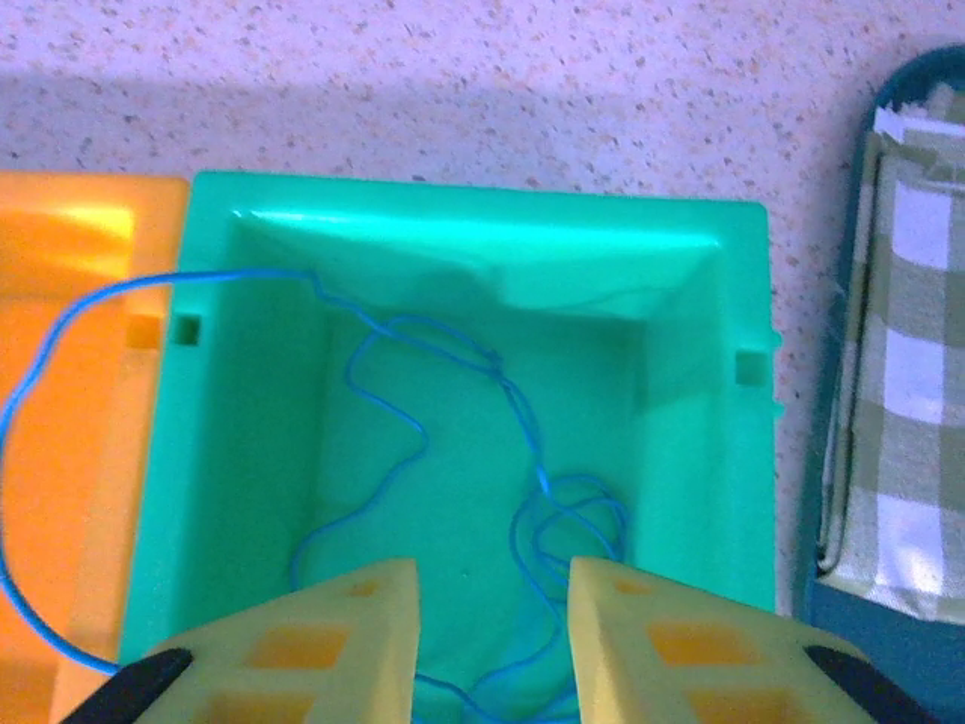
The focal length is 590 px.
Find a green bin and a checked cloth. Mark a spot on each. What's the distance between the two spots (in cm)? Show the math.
Green bin: pixel (453, 204), depth: about 12.0 cm
Checked cloth: pixel (905, 408), depth: about 17.6 cm
Gap in the image plane: about 14.1 cm
Depth gap = 17.6 - 12.0 = 5.6 cm
Distance = sqrt(gap in the image plane^2 + depth gap^2) = sqrt(14.1^2 + 5.6^2) = 15.2 cm
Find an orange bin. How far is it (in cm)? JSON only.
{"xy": [76, 392], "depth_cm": 19.4}
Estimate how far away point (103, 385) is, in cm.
19.4
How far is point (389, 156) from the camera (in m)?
0.21
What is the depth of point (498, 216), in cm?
11.9
